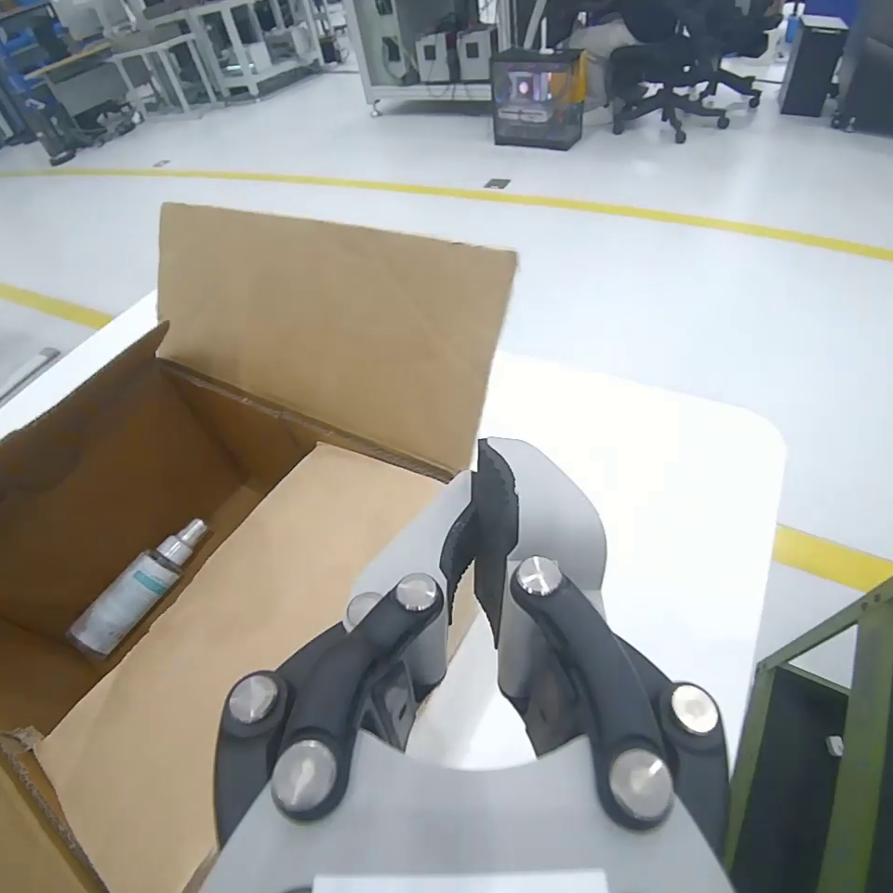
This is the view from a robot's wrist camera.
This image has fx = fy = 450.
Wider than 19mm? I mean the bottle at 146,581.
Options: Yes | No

Yes

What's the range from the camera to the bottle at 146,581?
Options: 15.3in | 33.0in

15.3in

